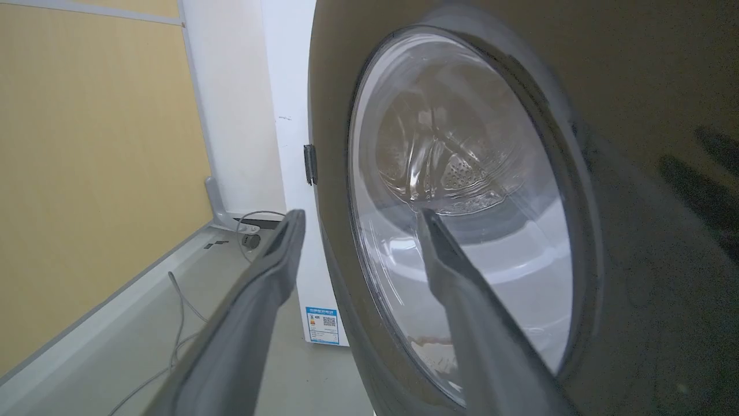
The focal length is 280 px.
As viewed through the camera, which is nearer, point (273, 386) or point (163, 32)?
point (273, 386)

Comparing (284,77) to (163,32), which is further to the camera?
(163,32)

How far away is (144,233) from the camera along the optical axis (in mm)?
830

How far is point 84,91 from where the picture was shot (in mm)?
638

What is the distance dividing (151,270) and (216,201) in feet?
1.076

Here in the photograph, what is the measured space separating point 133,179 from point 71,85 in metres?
0.268

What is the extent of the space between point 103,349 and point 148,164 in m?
0.504

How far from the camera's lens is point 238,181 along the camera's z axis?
1.120 m

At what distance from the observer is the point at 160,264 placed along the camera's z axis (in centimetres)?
91.1

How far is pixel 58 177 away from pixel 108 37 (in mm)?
365

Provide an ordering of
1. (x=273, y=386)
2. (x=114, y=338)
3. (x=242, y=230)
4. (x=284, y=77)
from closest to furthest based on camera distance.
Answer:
1. (x=284, y=77)
2. (x=273, y=386)
3. (x=114, y=338)
4. (x=242, y=230)

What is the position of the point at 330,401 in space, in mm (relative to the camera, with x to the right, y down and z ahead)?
(-71, 407, 564)

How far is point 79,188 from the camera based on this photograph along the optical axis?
25.70 inches

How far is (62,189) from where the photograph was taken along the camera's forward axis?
61.6 centimetres

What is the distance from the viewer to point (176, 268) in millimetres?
978

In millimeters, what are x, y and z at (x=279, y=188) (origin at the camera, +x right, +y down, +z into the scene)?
(-337, -48, 1099)

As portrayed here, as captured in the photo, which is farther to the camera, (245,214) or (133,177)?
(245,214)

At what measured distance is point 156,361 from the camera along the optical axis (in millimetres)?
650

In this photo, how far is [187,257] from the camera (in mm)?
1030

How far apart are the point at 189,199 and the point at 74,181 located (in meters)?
0.352

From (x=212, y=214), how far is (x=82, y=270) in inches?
18.30

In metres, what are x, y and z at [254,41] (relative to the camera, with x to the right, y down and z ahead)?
(-0.348, -0.501, 0.876)

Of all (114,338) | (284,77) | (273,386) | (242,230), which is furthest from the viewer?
(242,230)
